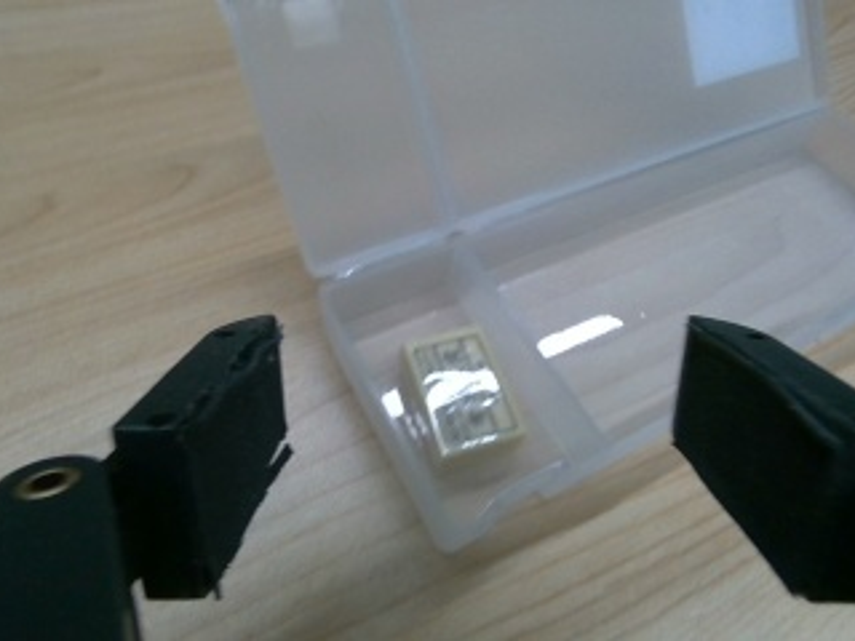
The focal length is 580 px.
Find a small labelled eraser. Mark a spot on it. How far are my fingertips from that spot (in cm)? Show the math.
Where the fingertips would meet: at (471, 359), depth ~ 11.4 cm
Small labelled eraser: at (452, 364), depth ~ 15.4 cm
Forward = object depth - fingertip depth = 15.4 - 11.4 = 4.0 cm
Right of the fingertips ~ -0.2 cm
Down from the fingertips ~ 0.4 cm
Straight-line distance = sqrt(forward**2 + right**2 + down**2) = sqrt(4.0**2 + (-0.2)**2 + 0.4**2) = 4.0 cm
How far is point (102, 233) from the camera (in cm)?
17.3
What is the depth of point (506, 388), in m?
0.153
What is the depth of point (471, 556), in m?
0.134
